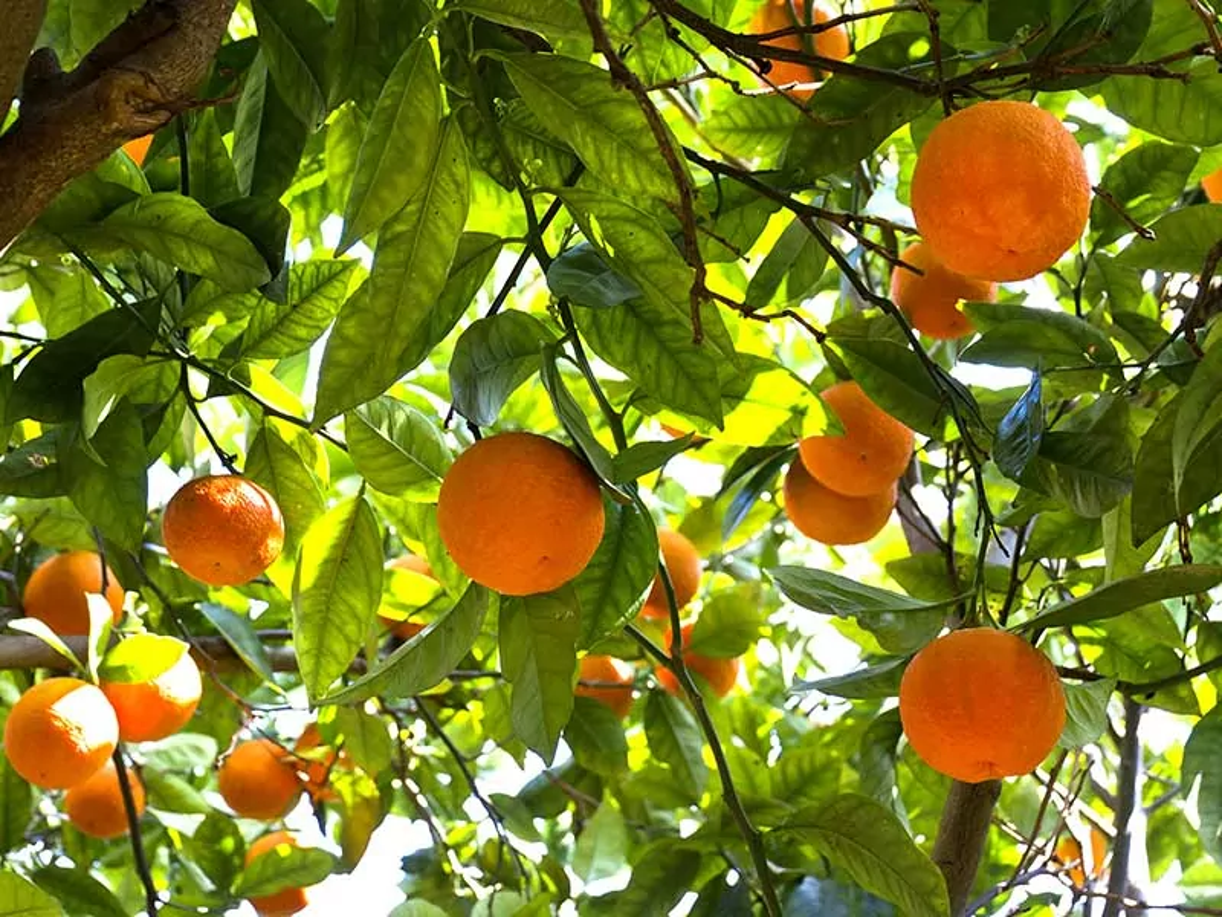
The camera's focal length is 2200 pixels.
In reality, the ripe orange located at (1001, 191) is 7.3 cm wide.
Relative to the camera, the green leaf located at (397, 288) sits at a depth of 84.3 cm.
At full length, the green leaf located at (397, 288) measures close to 12.2 cm.
